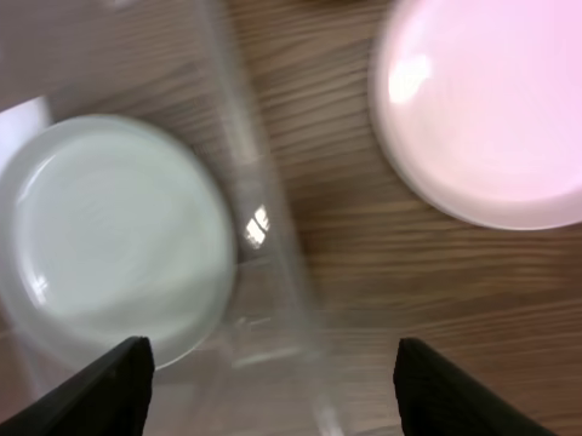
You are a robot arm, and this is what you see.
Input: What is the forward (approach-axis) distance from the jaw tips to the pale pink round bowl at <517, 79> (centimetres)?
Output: 19.6
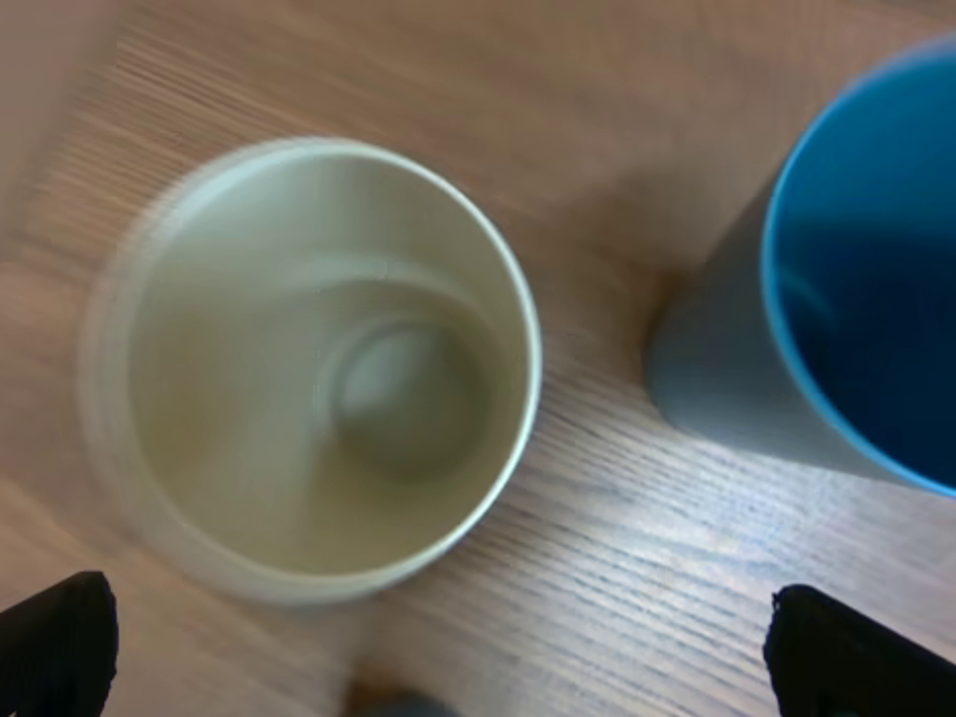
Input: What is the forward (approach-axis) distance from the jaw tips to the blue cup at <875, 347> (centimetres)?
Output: 13.8
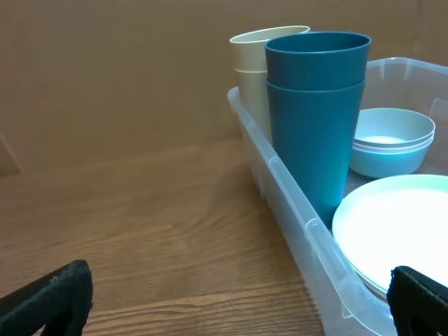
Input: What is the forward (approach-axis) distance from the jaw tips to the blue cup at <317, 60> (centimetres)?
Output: 17.1
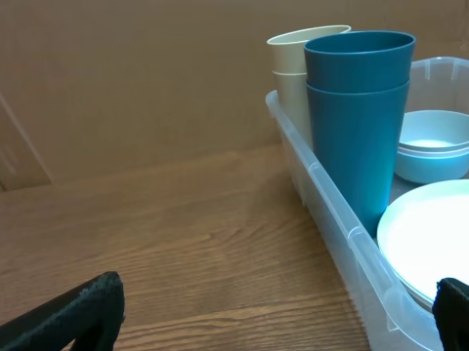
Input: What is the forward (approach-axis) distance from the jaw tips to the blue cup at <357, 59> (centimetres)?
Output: 17.0
